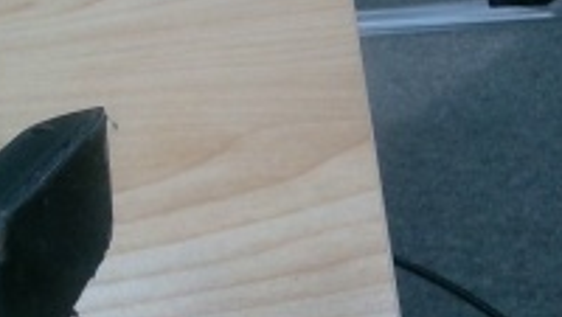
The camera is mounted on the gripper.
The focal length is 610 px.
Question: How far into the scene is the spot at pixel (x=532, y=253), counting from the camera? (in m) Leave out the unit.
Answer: 0.82

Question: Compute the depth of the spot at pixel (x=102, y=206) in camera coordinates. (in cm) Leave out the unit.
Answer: 9

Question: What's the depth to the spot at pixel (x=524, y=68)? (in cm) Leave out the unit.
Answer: 108

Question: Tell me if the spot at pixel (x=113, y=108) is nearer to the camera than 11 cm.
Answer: No

